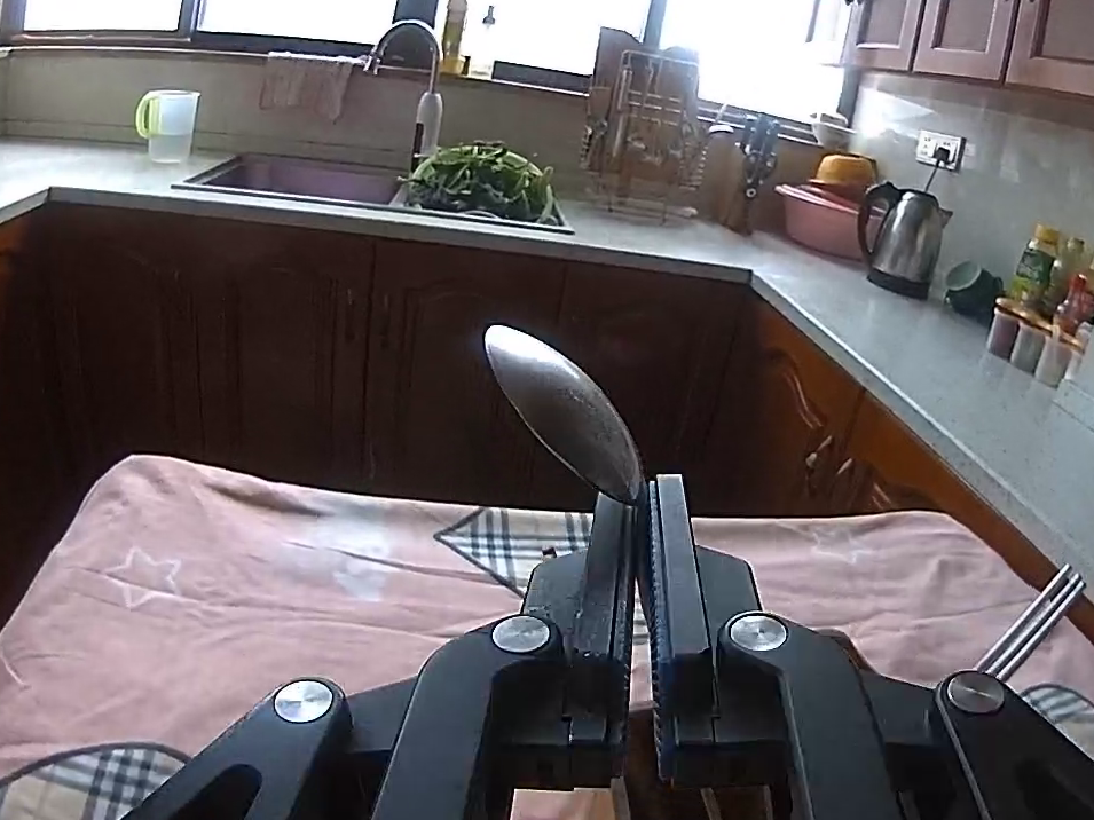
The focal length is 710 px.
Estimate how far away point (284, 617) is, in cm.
37.7
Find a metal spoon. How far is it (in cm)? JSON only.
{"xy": [548, 388], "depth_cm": 10.5}
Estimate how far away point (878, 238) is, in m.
1.454
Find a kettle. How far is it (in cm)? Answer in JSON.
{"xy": [904, 254], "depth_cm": 141.0}
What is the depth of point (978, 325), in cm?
127.8
